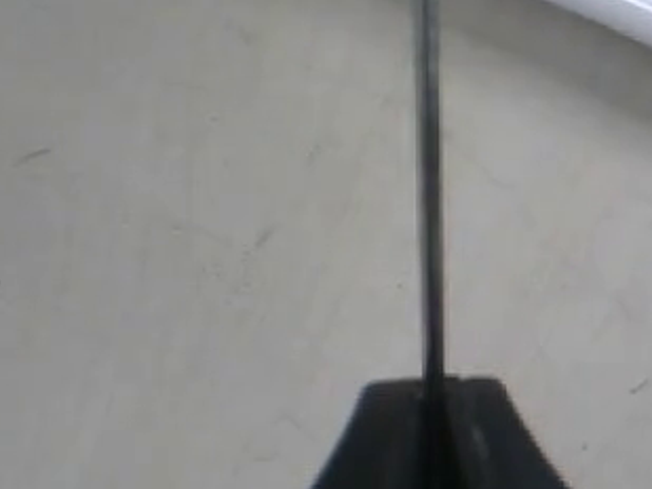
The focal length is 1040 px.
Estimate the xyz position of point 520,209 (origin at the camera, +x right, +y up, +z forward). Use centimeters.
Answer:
(3.9, 0.7, 20.7)

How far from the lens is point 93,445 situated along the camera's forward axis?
213mm

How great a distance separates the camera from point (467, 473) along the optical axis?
9.3 cm

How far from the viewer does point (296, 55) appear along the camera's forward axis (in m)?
0.201

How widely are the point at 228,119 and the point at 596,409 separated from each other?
96 millimetres

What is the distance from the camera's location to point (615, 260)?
209 mm

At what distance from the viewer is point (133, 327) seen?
0.686 feet

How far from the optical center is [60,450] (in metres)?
0.213

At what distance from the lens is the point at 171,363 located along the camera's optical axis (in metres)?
0.210

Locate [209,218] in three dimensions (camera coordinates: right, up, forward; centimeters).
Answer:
(-2.3, 0.5, 20.6)

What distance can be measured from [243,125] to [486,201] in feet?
0.166

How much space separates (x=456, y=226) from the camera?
0.207 m

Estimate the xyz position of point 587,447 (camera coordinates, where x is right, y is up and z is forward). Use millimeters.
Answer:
(54, -42, 215)

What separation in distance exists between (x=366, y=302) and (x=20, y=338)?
6.7cm

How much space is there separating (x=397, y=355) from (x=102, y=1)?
0.090m

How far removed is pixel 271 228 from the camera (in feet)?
0.677

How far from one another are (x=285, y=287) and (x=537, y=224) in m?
0.052

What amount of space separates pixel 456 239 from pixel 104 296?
70 mm
